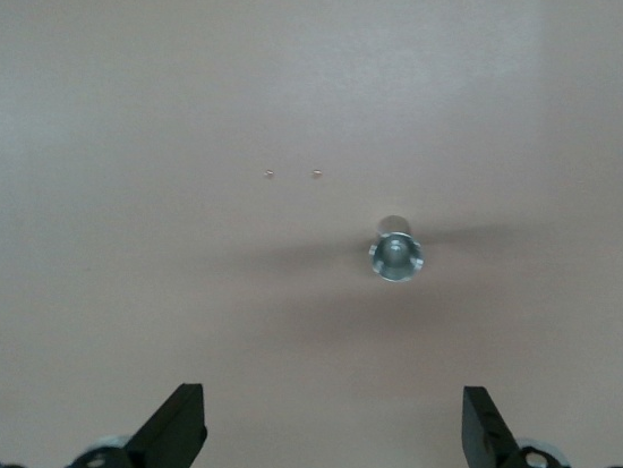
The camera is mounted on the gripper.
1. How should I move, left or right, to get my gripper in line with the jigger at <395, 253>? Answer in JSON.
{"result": "right"}
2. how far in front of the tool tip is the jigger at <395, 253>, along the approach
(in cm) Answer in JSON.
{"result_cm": 26.3}
